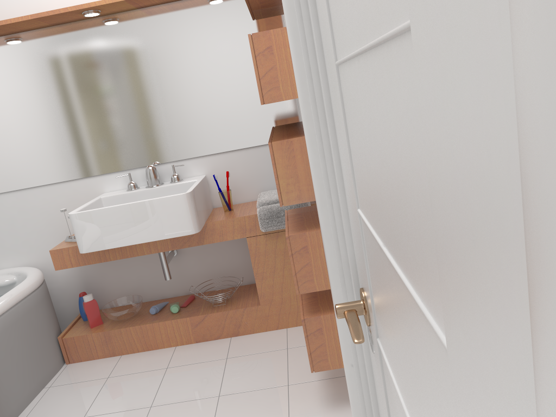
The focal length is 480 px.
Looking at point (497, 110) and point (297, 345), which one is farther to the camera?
point (297, 345)

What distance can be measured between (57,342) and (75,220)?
865 mm

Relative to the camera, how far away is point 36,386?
2599 mm

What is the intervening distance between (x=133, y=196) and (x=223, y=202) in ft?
1.78

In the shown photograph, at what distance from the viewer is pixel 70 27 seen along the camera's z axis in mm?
2766

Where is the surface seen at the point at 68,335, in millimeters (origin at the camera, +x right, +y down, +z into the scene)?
(-1245, 757, 2864)

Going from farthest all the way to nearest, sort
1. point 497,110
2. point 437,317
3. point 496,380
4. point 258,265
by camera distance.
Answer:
1. point 258,265
2. point 437,317
3. point 496,380
4. point 497,110

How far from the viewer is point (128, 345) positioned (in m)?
2.85

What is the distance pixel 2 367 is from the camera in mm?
2371

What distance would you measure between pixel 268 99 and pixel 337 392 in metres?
1.32

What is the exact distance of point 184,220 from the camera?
2471 millimetres

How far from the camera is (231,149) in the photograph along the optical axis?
2.92m

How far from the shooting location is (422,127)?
286 mm

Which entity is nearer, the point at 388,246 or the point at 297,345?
the point at 388,246

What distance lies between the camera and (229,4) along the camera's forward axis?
2.73m

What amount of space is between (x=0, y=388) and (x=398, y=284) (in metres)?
2.49

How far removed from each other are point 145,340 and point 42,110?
1.50m

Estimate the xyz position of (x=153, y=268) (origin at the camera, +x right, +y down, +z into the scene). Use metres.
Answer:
(-0.81, 0.39, 3.11)

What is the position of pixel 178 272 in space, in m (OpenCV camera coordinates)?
(-0.64, 0.42, 3.12)

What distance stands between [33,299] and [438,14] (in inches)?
115

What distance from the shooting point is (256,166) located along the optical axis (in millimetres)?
2955

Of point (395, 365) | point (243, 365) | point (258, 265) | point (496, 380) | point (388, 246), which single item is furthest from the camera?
point (258, 265)

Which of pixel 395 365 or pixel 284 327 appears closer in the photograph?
pixel 395 365
